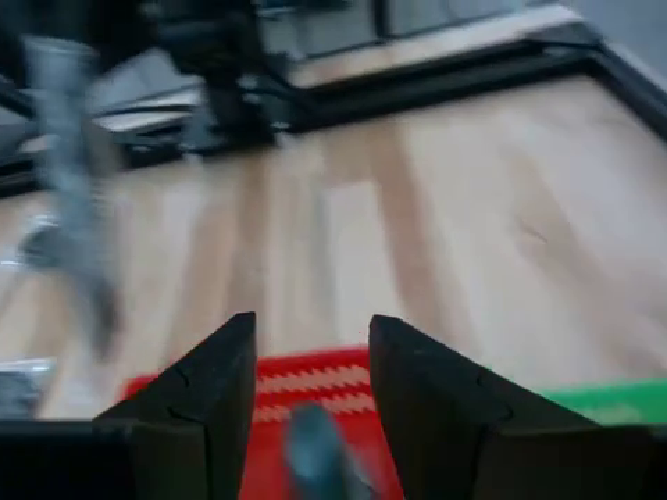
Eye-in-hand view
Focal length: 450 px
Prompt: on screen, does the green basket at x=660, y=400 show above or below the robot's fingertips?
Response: In the photo, the green basket at x=660, y=400 is below the robot's fingertips.

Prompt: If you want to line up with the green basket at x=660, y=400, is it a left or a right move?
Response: Right for the green basket at x=660, y=400.

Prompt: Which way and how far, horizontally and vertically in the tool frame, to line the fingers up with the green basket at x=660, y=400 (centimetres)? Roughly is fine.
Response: It's 15 centimetres right and 7 centimetres down in the gripper's frame.

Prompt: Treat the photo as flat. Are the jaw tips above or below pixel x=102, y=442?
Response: In the photo, the jaw tips are above pixel x=102, y=442.

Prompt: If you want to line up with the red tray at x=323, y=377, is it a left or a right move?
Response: Right for the red tray at x=323, y=377.

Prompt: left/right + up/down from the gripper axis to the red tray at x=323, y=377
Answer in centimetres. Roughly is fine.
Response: The in-plane displacement from the gripper axis to the red tray at x=323, y=377 amounts to 2 centimetres right and 9 centimetres down.

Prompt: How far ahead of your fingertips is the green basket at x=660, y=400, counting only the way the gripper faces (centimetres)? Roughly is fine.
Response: Close to 6 centimetres.

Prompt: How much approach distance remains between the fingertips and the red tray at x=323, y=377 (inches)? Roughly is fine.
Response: Roughly 4 inches ahead of the tips.

